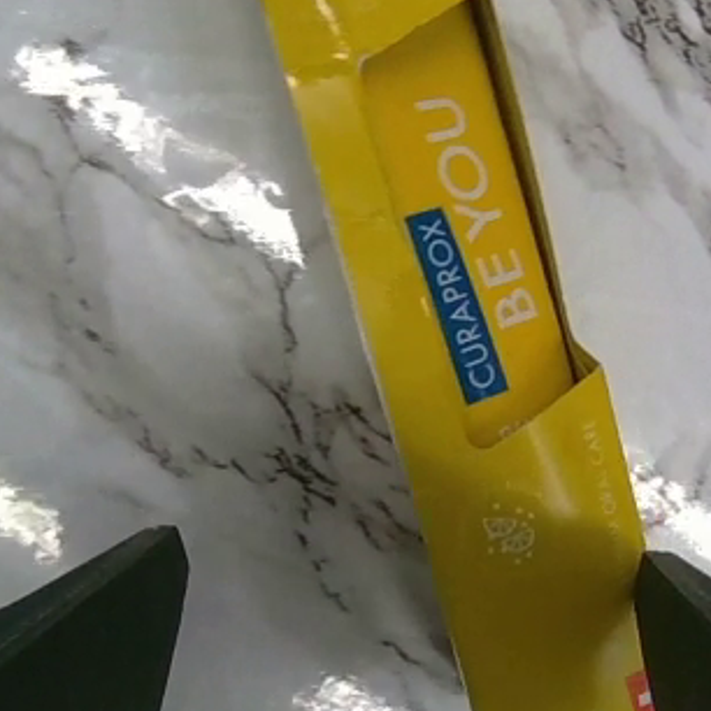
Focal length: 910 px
Input: how long the yellow toothpaste at pixel (428, 87) is? In mm, please.
Output: 63 mm, roughly.
Input: Guess how far the yellow toothpaste at pixel (428, 87) is from the lens. In mm, please.
Output: Around 142 mm.
